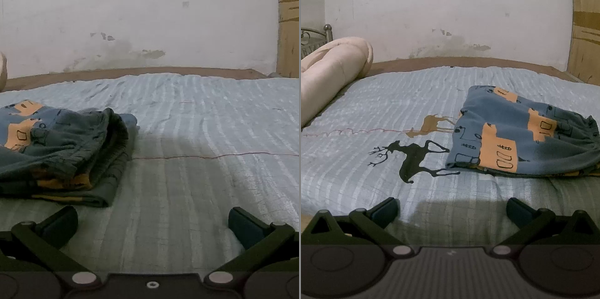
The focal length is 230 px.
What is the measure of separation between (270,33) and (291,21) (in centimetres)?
23.4

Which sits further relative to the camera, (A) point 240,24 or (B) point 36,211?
(A) point 240,24

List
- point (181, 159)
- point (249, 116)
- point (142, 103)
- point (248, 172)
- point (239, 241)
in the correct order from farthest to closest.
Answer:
point (142, 103) → point (249, 116) → point (181, 159) → point (248, 172) → point (239, 241)

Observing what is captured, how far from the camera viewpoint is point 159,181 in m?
0.179

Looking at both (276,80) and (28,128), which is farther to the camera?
(276,80)

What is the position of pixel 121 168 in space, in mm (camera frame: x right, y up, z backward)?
(-23, -15, -191)

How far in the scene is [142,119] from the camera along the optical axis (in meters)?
0.336

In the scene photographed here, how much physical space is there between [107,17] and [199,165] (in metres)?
1.468

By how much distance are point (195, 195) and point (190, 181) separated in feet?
0.060

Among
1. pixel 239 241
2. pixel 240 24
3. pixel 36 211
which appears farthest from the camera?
pixel 240 24

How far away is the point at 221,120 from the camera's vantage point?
0.310m

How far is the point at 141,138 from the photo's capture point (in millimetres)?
262

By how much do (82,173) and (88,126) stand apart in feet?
0.197

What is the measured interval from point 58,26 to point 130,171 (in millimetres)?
1602

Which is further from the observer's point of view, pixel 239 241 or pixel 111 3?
pixel 111 3

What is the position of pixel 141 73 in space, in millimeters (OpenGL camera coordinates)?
(-44, 397, -1166)

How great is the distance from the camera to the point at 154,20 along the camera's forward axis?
51.76 inches

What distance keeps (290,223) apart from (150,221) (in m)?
0.090

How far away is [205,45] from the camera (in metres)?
1.346

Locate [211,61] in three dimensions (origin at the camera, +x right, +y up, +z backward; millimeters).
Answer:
(396, 564, -1385)

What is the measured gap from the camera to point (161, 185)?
0.174m

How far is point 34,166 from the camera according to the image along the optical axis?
0.484ft

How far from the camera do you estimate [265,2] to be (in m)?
1.152
